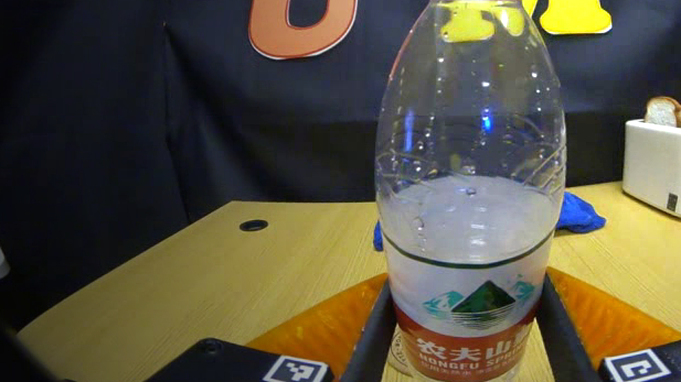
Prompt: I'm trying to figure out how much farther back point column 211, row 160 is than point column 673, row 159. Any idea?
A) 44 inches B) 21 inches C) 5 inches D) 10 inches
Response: B)

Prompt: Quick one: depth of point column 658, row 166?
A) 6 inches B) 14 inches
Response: B)

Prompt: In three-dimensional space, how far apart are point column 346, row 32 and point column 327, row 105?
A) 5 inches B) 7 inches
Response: B)

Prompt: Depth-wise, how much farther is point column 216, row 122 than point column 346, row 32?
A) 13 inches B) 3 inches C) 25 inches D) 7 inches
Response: D)

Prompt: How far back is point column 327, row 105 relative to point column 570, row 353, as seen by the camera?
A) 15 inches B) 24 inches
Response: B)

